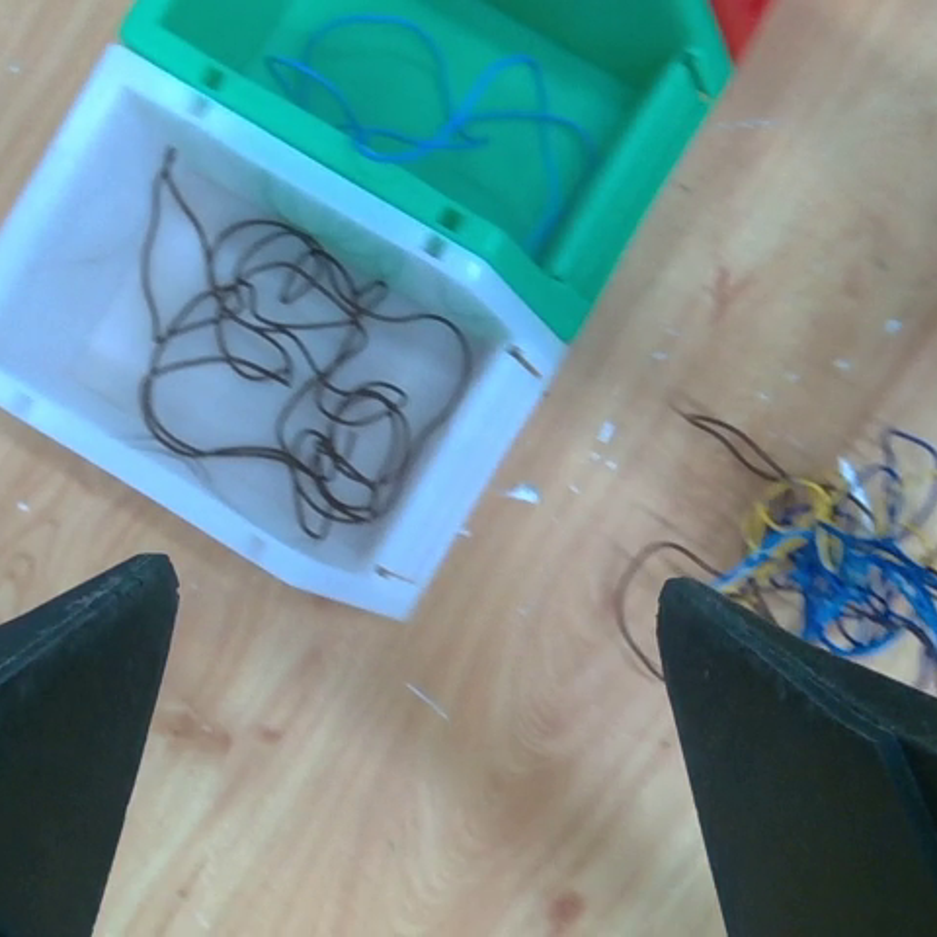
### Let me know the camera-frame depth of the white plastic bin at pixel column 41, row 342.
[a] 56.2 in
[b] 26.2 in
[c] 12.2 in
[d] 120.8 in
c

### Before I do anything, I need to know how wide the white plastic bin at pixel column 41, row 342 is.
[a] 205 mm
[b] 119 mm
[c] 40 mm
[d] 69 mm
b

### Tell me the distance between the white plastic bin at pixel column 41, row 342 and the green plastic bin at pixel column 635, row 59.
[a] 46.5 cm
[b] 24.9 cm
b

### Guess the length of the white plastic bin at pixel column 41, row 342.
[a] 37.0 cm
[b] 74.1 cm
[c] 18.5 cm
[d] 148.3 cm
c

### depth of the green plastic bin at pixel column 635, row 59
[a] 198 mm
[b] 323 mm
b

